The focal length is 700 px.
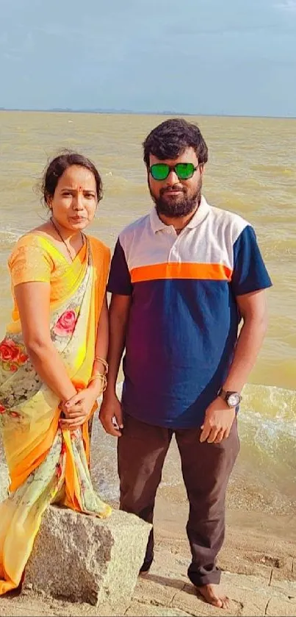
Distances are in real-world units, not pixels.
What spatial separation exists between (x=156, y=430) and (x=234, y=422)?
332 millimetres

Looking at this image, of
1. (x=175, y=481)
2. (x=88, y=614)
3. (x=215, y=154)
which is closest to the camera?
(x=88, y=614)

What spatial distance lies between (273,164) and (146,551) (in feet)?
76.9

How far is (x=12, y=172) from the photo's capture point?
21.4 metres

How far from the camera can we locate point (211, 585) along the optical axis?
309 centimetres

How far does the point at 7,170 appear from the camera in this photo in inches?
871

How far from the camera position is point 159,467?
310 centimetres

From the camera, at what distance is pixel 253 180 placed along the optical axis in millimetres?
20531

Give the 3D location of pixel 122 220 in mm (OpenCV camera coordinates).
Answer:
(-516, -1770, 14156)

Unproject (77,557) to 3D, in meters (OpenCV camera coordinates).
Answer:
(-0.27, 0.95, 2.69)

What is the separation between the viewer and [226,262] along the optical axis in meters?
2.77

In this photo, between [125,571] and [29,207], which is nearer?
[125,571]

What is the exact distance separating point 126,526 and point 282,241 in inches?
390

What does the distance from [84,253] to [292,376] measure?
450 cm

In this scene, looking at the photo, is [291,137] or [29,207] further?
[291,137]

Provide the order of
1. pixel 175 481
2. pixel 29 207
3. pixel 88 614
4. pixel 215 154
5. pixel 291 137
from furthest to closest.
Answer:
pixel 291 137 → pixel 215 154 → pixel 29 207 → pixel 175 481 → pixel 88 614

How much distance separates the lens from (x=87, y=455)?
2.88m

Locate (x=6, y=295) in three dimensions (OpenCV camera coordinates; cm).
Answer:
(-178, -16, 891)

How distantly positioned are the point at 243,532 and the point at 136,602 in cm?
163

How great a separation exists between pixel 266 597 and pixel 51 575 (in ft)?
3.16

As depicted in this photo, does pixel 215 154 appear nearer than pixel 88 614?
No

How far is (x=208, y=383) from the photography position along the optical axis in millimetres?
2883

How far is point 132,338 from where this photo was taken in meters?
2.93
